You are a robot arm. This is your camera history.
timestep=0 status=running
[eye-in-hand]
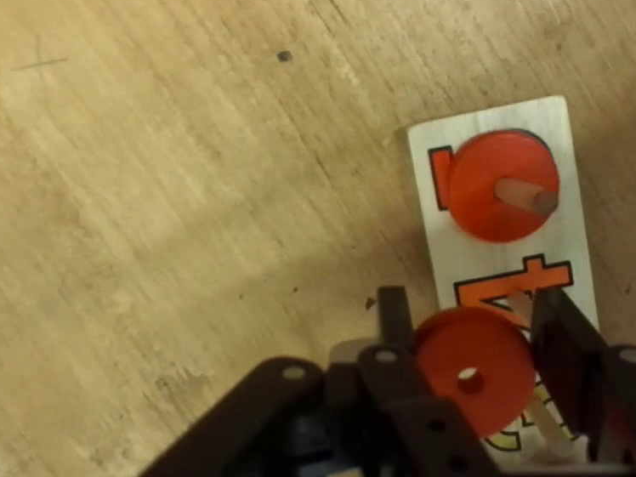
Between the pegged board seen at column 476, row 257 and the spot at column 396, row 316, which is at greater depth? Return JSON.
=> {"result": "pegged board seen at column 476, row 257"}
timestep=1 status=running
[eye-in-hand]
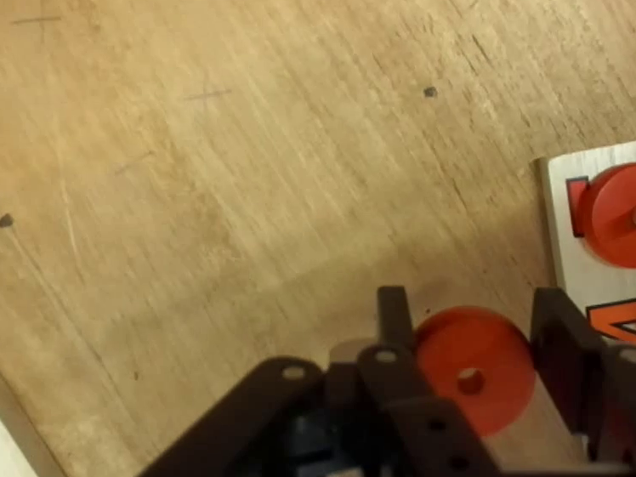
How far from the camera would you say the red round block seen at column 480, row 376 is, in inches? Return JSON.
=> {"result_in": 6.2}
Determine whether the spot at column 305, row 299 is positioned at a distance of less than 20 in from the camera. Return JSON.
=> {"result": true}
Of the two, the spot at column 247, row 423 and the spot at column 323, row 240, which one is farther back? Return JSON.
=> {"result": "spot at column 323, row 240"}
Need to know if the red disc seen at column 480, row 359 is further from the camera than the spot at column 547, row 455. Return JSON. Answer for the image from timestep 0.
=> {"result": false}
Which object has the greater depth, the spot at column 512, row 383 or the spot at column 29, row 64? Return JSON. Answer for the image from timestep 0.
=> {"result": "spot at column 29, row 64"}
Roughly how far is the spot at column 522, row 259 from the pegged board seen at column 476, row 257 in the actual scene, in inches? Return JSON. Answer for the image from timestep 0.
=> {"result_in": 0.7}
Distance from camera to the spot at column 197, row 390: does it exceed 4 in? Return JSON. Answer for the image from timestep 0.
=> {"result": true}
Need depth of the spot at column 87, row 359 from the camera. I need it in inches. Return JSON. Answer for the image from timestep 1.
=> {"result_in": 9.9}
